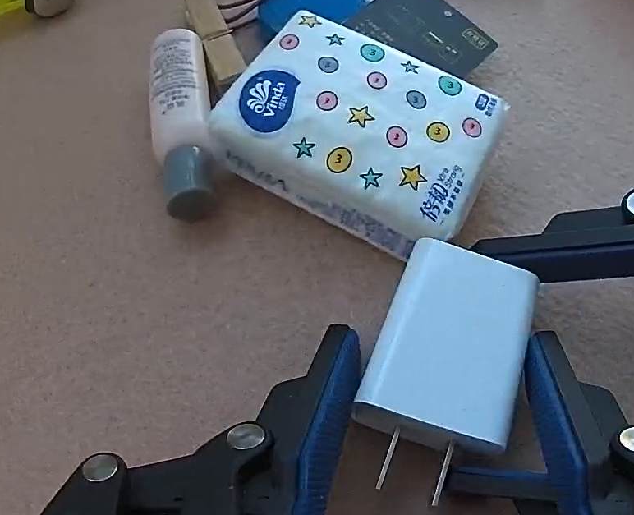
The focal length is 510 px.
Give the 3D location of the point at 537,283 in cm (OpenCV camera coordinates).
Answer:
(5.4, 0.7, 11.6)

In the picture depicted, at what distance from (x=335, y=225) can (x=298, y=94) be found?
0.132 ft

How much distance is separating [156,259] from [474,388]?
3.71 inches

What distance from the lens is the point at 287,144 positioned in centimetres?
13.0

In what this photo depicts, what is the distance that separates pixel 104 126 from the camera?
168 millimetres

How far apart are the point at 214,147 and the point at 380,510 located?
0.110 metres

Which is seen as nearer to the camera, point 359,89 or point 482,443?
point 482,443

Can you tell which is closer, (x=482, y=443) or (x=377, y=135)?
(x=482, y=443)

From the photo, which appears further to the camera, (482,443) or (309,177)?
(309,177)

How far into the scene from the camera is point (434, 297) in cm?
11.4

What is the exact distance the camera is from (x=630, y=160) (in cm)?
16.8

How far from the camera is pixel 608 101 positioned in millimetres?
184

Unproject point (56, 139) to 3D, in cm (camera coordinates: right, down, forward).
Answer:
(-9.8, -3.9, 16.5)

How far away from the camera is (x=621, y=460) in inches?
2.67

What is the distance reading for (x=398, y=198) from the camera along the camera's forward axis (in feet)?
0.410

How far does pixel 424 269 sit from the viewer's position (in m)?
0.118

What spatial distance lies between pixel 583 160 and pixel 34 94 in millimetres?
219

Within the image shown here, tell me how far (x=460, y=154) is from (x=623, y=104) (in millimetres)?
115

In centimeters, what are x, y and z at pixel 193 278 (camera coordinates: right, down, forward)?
(-3.6, 0.6, 14.2)

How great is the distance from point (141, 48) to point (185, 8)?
3.1 centimetres

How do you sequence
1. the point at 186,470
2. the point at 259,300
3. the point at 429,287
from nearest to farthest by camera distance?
the point at 186,470 < the point at 429,287 < the point at 259,300

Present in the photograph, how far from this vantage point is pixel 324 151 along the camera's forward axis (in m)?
0.129

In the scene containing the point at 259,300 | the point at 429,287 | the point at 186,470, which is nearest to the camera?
the point at 186,470
